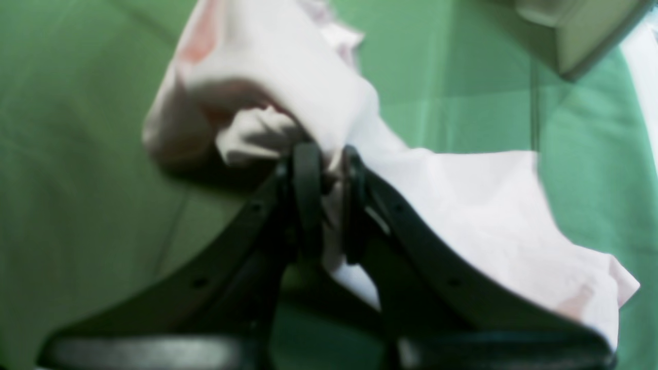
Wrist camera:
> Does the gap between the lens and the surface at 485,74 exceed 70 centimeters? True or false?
False
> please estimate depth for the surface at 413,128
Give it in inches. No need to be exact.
About 13 inches
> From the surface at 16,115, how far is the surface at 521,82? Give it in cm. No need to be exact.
About 57 centimeters
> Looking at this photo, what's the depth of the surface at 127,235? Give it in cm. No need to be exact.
About 25 centimeters
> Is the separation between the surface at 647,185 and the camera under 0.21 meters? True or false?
False
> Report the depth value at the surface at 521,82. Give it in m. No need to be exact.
About 0.38 meters
